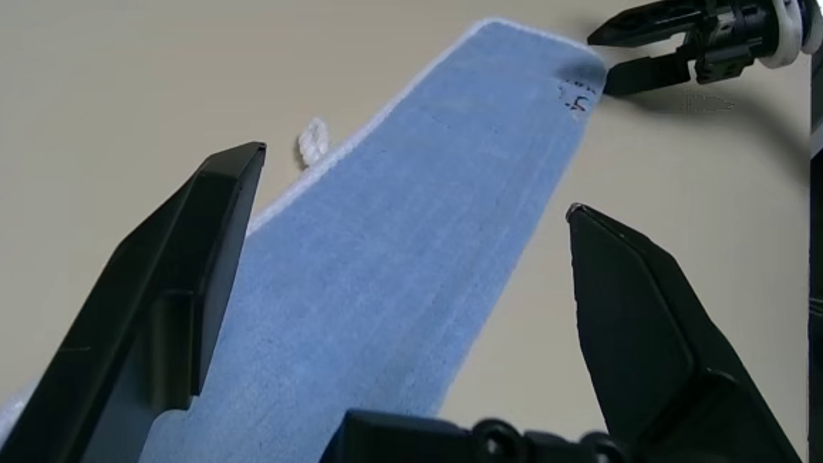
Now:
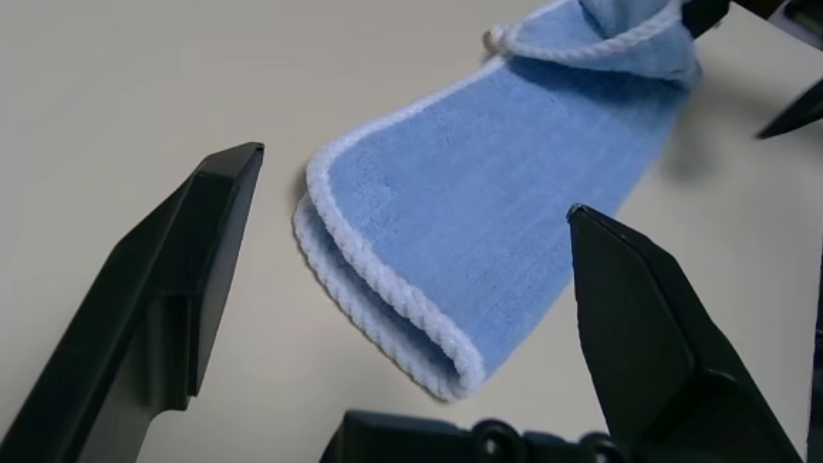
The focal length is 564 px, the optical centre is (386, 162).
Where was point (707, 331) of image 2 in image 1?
on the gripper
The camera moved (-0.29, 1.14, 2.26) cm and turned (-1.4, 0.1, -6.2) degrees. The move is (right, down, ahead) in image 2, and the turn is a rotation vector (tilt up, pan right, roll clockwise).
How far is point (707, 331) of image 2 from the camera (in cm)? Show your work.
In image 1: it moves with the camera, so can't triangulate
Depth ≈ 8.4 cm
